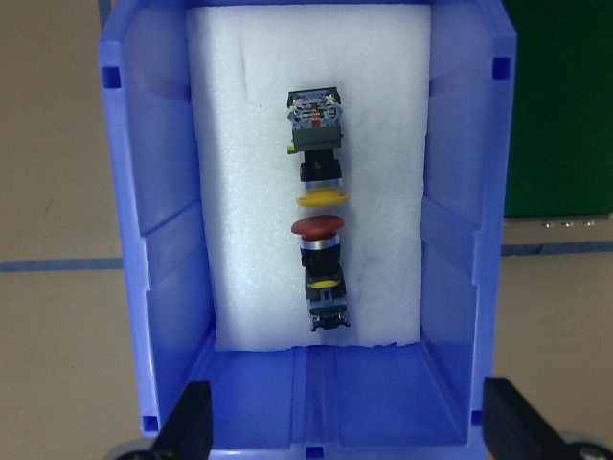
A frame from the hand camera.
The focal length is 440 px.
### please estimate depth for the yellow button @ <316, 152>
0.302 m

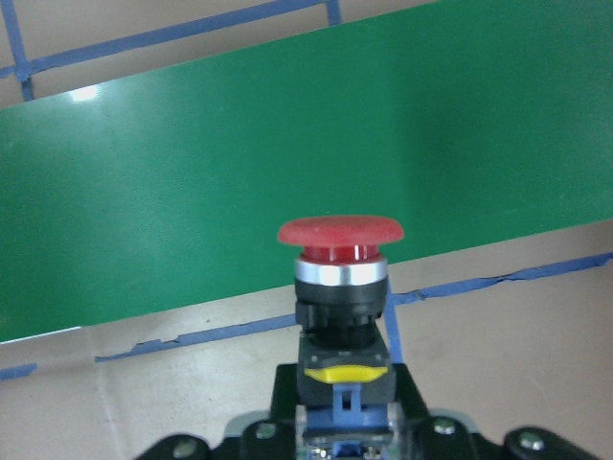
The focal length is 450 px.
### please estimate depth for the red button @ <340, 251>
0.140 m

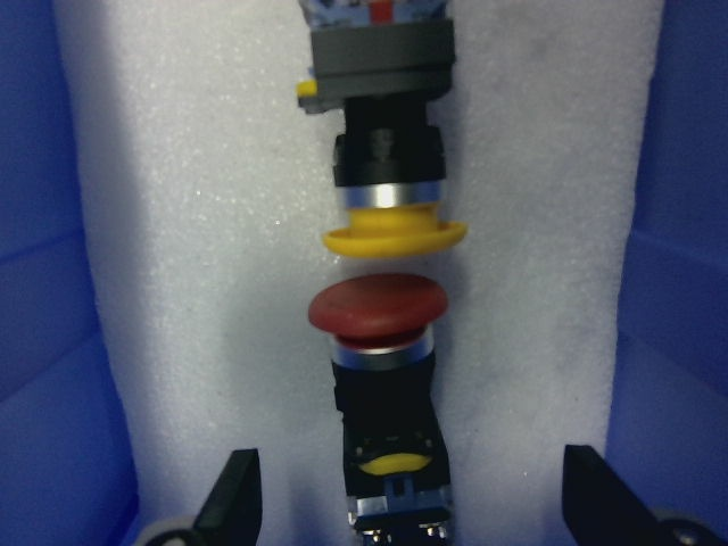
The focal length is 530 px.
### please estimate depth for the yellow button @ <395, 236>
0.131 m

